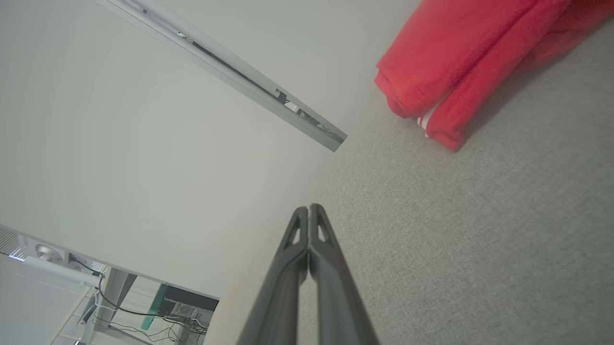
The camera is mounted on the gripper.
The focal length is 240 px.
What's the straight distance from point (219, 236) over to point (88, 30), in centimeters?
72.9
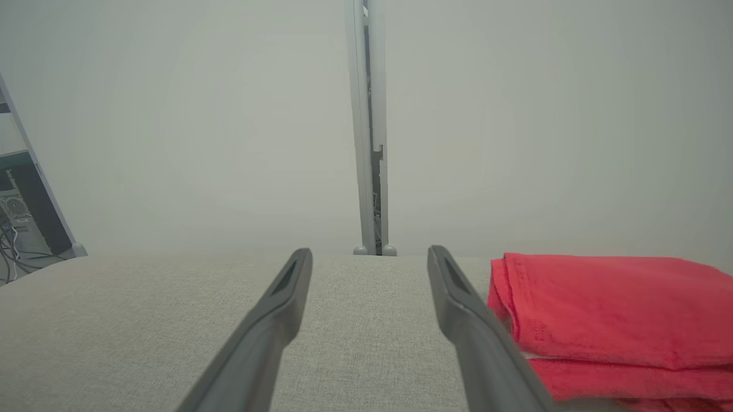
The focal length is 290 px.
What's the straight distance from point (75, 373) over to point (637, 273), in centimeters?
53.1
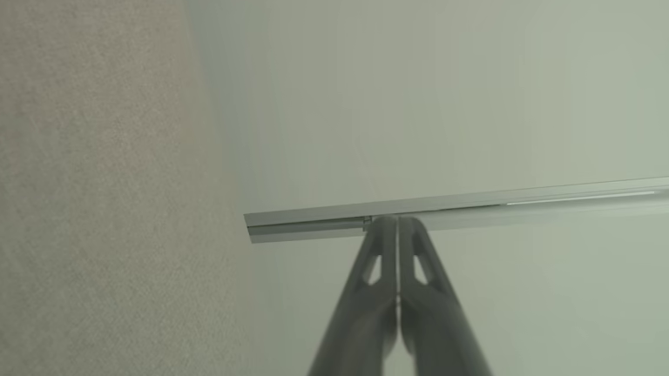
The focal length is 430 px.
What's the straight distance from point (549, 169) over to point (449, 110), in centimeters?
22.0
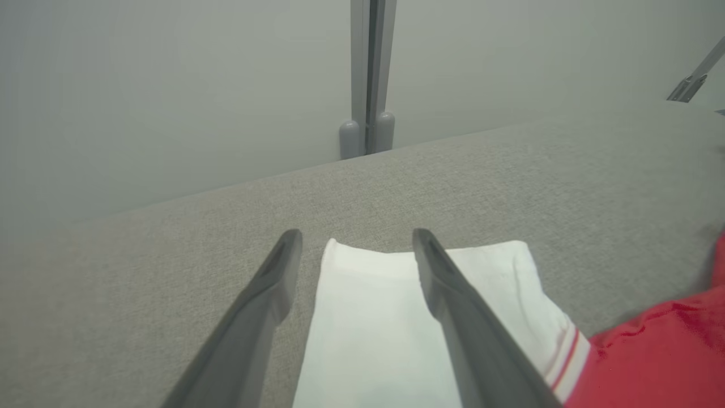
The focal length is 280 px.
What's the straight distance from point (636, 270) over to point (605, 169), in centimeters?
11.9
